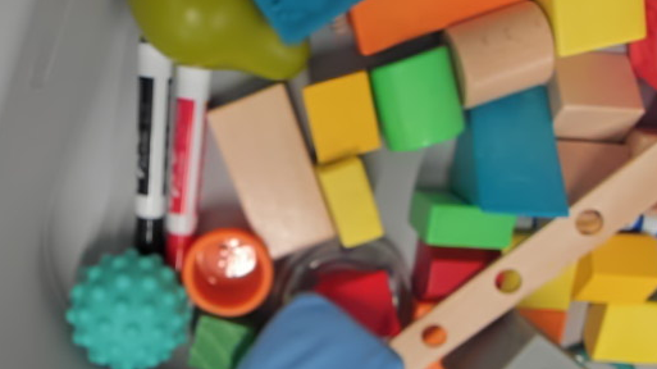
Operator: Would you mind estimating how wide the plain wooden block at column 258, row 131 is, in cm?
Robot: approximately 4.3cm
